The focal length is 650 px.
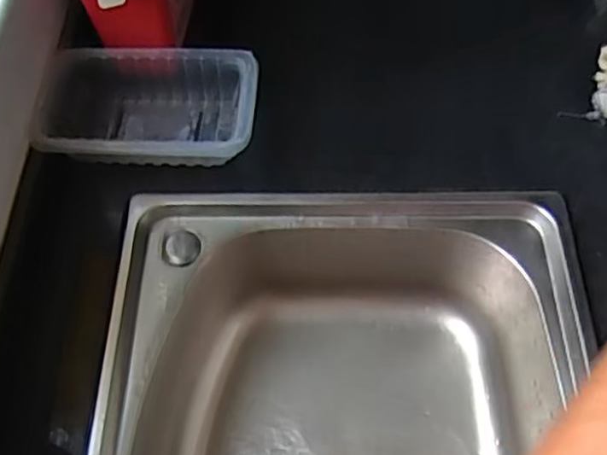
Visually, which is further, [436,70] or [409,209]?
[436,70]

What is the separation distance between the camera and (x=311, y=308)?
2.443ft

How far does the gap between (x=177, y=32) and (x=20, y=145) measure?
0.203 m

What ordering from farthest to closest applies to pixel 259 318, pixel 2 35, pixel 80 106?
1. pixel 259 318
2. pixel 80 106
3. pixel 2 35

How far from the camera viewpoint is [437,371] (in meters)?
0.735

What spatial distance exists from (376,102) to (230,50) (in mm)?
187

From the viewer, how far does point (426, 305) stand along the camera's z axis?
743 millimetres

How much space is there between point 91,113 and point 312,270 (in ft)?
0.971

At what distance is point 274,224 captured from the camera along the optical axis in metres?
0.636

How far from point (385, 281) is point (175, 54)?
337 mm

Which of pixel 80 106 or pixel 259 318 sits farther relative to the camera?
pixel 259 318

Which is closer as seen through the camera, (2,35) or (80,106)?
(2,35)

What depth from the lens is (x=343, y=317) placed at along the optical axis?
0.748 m

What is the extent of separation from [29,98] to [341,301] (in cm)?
39.5

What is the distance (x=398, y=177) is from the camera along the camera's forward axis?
2.115ft

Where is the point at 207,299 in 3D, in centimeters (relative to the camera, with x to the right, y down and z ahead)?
(-10.8, 7.9, 72.1)

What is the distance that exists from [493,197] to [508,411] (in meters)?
0.220

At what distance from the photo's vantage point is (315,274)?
2.424 ft

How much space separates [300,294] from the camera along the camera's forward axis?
0.741 m

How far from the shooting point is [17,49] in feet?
1.953

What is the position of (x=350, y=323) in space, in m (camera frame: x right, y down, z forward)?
(0.051, 0.108, 0.749)

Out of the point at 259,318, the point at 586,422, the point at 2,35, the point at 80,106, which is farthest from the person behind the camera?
the point at 259,318

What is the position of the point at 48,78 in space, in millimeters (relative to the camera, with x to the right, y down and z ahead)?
(-258, -151, 635)
